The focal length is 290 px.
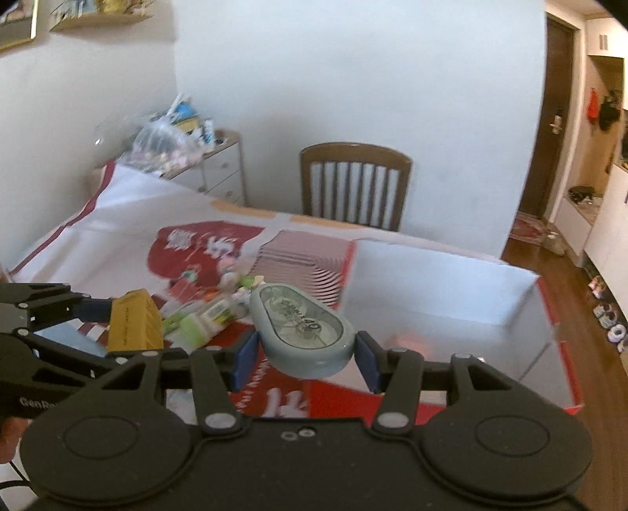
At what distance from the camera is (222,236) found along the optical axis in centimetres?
57.5

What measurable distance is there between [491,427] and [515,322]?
0.429 meters

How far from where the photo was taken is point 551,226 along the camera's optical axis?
2117 millimetres

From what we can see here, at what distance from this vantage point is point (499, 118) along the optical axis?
2.836ft

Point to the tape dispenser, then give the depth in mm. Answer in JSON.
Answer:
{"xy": [302, 329], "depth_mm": 140}

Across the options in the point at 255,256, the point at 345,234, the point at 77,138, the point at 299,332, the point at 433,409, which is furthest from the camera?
the point at 77,138

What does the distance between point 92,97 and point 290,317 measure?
1186mm

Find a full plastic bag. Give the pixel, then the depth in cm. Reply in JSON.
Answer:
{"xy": [161, 144], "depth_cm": 87.6}

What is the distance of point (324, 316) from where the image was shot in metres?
0.146

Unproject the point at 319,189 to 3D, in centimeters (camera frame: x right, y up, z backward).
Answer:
(5.2, 34.6, -125.3)

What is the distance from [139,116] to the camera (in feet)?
2.689

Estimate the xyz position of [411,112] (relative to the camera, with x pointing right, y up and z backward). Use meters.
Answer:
(0.406, 0.615, -0.981)

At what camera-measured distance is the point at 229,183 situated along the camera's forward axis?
126.3 centimetres

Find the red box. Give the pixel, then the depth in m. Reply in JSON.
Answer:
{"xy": [545, 313], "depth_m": 0.278}

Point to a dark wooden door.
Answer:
(557, 129)

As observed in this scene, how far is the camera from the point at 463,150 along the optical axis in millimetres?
1000

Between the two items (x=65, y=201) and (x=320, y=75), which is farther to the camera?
(x=320, y=75)

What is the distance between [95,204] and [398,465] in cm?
104.8

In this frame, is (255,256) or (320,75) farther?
(320,75)

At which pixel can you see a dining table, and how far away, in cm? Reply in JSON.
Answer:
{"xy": [98, 243], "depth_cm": 59.3}

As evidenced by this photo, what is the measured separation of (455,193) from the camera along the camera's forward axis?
112.0 cm

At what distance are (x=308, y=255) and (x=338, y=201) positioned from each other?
2.727 ft
